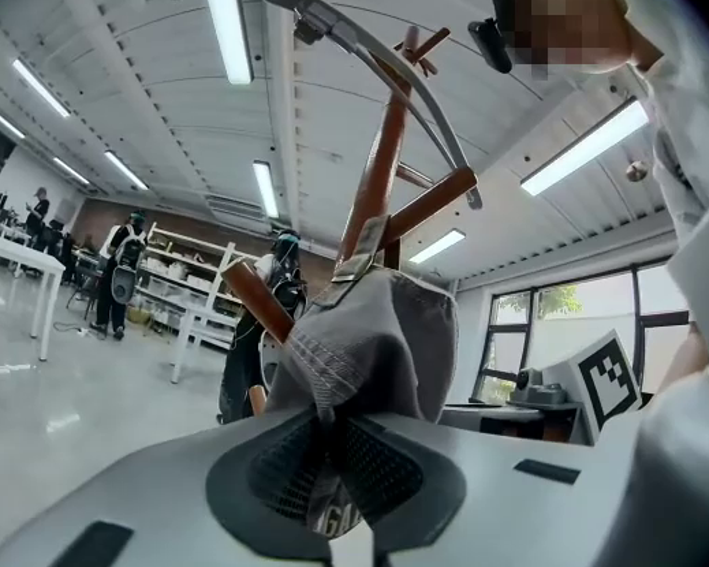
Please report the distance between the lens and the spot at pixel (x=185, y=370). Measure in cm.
176.9 cm from the camera.
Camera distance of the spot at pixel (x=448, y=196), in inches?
The camera is 5.0 in from the spot at pixel (x=448, y=196).
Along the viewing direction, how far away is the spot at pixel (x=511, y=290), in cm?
Depth: 340.6 cm.
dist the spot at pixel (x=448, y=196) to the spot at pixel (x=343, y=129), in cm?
About 234.8 cm, straight-line.
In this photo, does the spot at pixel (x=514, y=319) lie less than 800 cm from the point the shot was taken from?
Yes.
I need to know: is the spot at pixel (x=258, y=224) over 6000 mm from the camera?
No.
